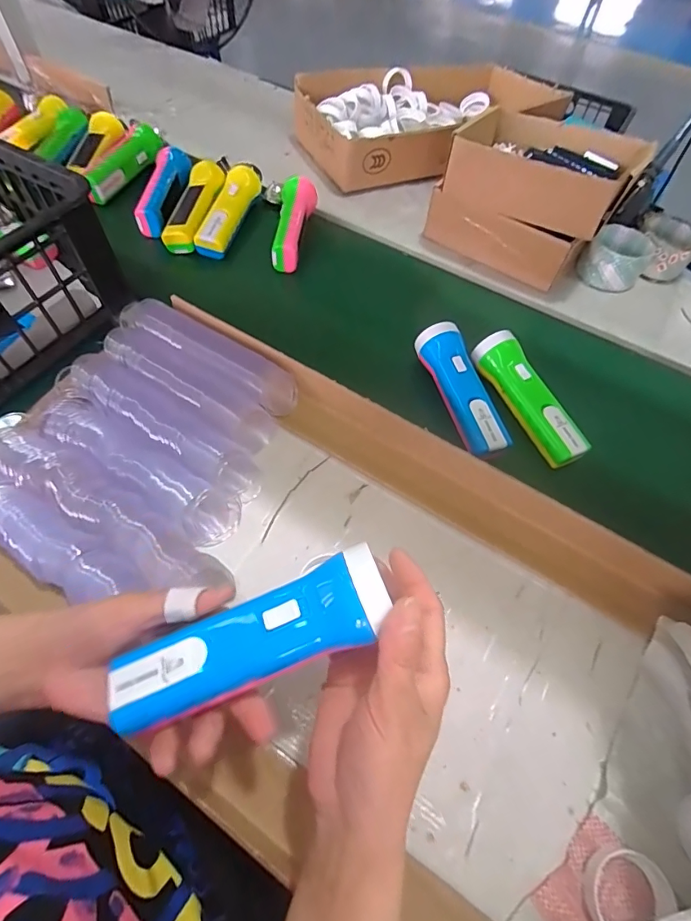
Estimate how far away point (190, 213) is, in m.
0.638
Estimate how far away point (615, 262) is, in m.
0.597
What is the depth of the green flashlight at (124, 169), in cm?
70.5
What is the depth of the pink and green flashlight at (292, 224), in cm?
64.9
